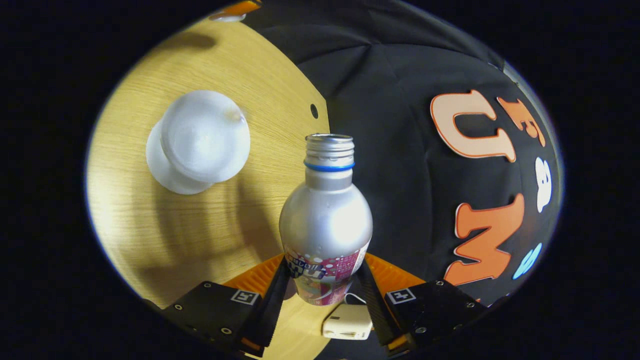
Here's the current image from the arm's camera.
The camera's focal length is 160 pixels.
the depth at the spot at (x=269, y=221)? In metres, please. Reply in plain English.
It's roughly 0.219 m from the lens.

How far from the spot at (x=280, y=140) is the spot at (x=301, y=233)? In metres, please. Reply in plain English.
It's about 0.238 m.

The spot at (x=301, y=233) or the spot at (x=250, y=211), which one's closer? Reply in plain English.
Should be the spot at (x=301, y=233).

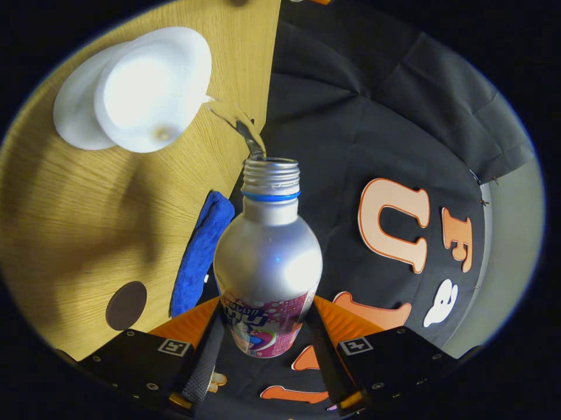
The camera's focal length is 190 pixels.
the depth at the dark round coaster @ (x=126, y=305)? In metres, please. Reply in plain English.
It's roughly 0.127 m from the lens.

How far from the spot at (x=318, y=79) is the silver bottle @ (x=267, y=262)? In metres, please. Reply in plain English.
It's about 0.640 m.

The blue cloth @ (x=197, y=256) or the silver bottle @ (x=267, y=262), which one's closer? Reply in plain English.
Should be the silver bottle.

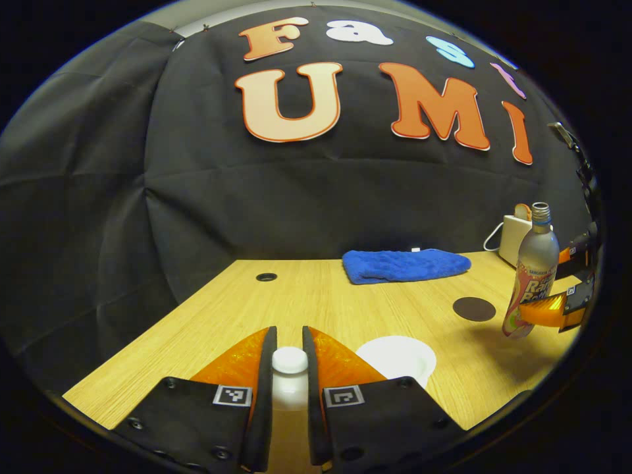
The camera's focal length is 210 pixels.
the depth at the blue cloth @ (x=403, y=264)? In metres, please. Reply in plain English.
It's roughly 0.510 m from the lens.

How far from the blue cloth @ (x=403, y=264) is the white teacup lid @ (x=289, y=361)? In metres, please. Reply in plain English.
It's about 0.484 m.

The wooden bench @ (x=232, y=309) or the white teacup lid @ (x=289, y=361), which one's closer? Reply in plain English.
Should be the white teacup lid.

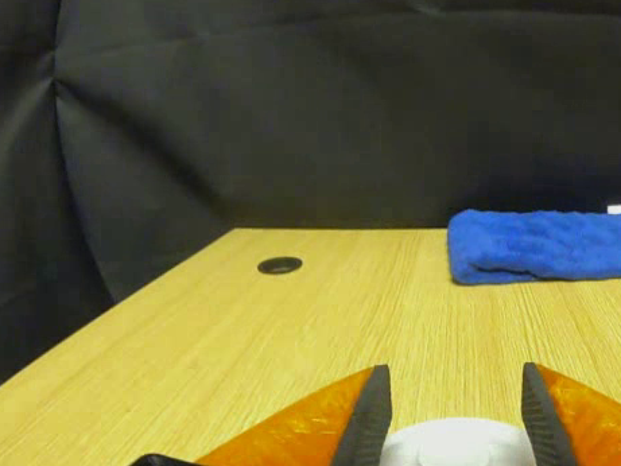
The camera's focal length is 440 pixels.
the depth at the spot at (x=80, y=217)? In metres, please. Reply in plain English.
It's roughly 0.710 m from the lens.

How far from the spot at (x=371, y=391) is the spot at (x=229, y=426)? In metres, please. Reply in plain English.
It's about 0.177 m.

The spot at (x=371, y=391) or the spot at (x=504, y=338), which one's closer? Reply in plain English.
Should be the spot at (x=371, y=391).

